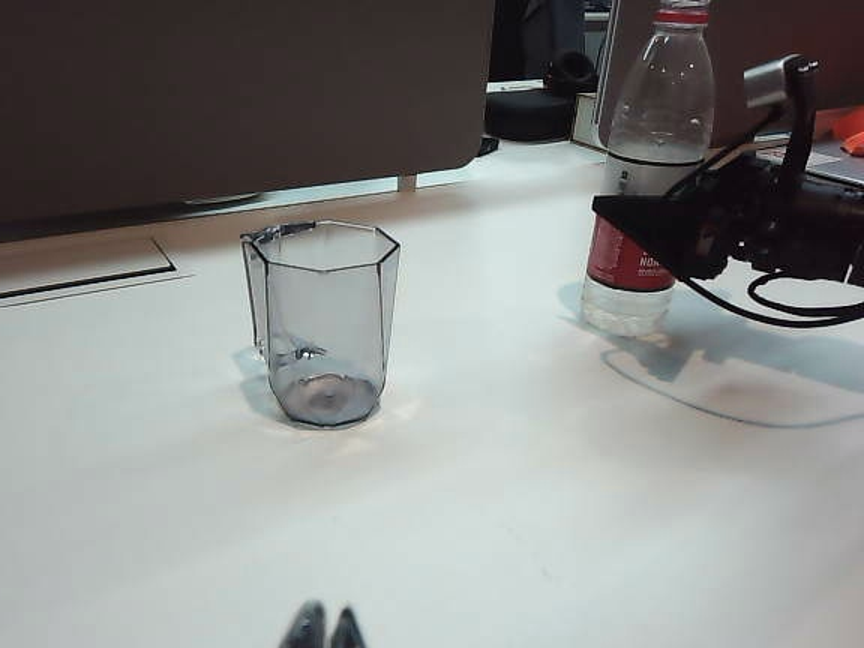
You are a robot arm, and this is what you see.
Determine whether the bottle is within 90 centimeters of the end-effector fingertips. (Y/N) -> Y
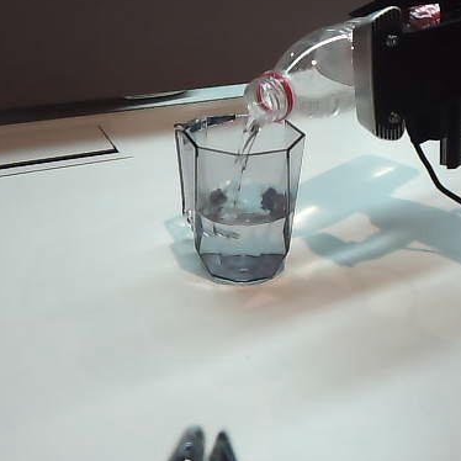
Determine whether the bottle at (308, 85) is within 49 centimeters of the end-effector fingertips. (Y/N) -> Y
